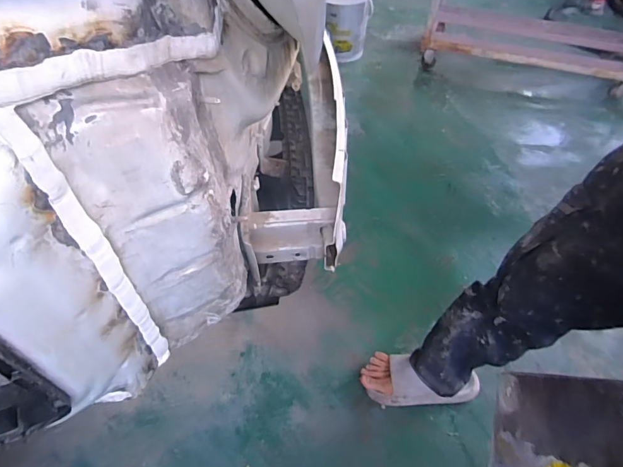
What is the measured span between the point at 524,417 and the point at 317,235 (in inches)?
16.57

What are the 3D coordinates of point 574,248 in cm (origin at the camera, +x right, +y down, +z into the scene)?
(34.5, 2.1, 50.4)

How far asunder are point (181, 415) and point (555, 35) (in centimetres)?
240.8

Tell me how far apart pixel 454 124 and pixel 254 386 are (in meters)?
1.347

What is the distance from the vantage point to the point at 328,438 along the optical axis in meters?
0.868

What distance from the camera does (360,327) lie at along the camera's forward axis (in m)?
1.043

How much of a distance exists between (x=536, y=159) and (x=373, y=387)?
1.167m

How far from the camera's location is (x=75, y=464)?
0.810 m

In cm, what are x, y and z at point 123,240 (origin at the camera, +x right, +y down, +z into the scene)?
(-16.1, 0.7, 34.8)

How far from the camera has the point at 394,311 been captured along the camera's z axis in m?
1.092

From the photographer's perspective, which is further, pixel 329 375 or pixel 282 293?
pixel 329 375

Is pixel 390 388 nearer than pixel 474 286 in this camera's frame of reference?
No

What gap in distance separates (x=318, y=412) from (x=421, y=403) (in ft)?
0.803

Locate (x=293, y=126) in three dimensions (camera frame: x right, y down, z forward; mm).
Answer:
(-45, -280, 1085)

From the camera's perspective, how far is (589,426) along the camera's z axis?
198 millimetres

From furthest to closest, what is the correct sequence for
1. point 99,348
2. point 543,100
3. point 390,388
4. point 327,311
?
point 543,100 → point 327,311 → point 390,388 → point 99,348

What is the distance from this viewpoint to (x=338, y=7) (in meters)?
1.916

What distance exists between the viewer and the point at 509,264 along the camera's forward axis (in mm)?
585

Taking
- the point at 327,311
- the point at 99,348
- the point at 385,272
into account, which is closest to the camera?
the point at 99,348

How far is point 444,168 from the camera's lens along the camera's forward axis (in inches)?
58.94

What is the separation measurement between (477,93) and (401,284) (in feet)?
3.974

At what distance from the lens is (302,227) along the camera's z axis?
59.2cm

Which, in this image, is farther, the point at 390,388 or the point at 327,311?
the point at 327,311
